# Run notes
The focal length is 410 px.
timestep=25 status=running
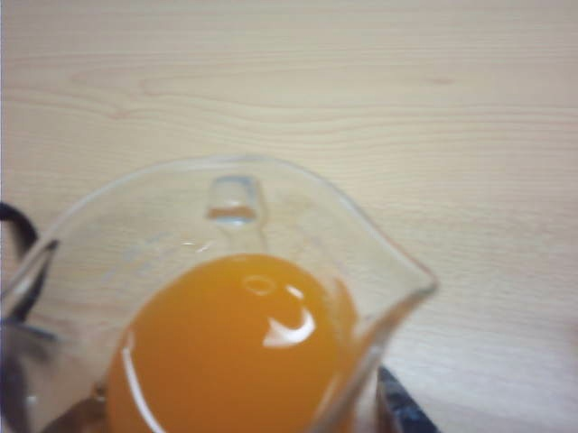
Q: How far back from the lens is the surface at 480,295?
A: 0.125 m
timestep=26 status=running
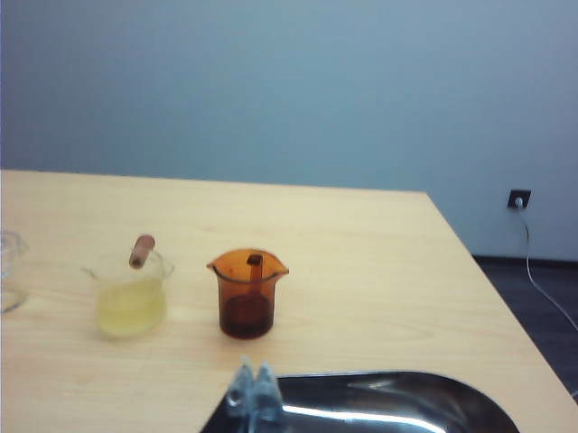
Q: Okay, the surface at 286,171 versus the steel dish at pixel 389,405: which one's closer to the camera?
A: the steel dish at pixel 389,405
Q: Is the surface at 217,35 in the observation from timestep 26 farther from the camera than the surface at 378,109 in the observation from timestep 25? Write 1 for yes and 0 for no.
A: 1
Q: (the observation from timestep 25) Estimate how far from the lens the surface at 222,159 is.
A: 0.184 m
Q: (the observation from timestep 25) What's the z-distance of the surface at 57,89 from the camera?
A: 0.244 m
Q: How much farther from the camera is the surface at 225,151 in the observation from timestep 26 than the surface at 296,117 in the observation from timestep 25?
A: 1.620 m
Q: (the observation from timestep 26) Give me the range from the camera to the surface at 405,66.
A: 1.721 m
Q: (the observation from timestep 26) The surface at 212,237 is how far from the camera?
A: 0.541 m
